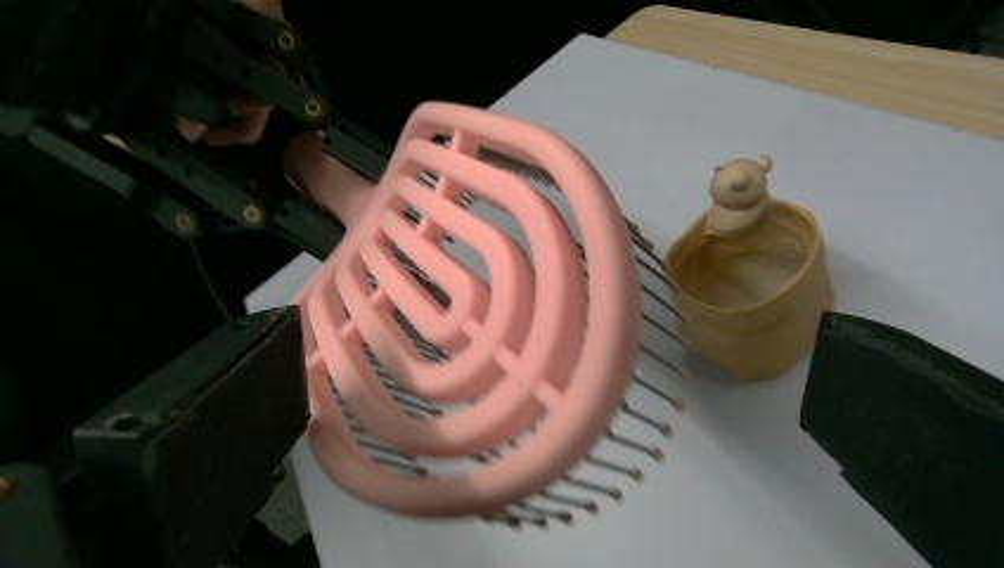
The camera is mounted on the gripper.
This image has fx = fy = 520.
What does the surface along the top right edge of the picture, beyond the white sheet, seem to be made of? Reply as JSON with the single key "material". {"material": "wood"}
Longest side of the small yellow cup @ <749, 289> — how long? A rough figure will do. Taking its longest dimension, the small yellow cup @ <749, 289> measures about 12 cm.
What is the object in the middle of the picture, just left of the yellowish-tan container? A pink vented hairbrush
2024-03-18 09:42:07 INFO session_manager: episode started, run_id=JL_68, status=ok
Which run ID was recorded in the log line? JL_68
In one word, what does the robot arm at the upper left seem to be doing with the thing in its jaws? Holding
